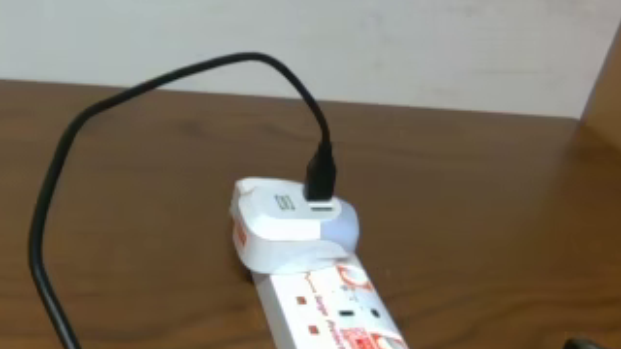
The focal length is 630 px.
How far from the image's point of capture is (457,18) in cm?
67.5

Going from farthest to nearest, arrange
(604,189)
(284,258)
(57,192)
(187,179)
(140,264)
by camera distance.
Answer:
(604,189), (187,179), (57,192), (140,264), (284,258)

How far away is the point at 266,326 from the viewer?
354 mm

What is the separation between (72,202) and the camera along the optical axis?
0.415 metres

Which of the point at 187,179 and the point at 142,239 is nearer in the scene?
the point at 142,239

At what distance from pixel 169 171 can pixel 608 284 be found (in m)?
0.327

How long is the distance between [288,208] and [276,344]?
0.245 feet

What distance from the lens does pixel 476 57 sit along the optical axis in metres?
0.705

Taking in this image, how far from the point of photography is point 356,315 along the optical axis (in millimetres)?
342

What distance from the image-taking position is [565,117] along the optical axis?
2.551 ft

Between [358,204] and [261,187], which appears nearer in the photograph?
[261,187]

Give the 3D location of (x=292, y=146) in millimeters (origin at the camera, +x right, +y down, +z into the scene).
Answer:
(-18, -25, 560)

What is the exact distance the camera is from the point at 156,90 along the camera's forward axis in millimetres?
608

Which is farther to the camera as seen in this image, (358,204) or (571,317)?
(358,204)

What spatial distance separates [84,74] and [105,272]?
28.8 cm

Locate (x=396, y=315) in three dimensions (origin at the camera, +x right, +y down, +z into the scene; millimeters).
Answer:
(50, 85, 391)

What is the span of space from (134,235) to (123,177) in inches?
2.85

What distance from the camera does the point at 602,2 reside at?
71.6 centimetres

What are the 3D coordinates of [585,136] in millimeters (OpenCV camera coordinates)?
(294, -41, 734)

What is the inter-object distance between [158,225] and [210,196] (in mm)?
57

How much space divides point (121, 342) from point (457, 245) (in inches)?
10.26

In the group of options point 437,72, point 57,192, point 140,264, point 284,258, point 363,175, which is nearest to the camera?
point 284,258

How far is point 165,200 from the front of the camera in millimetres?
442
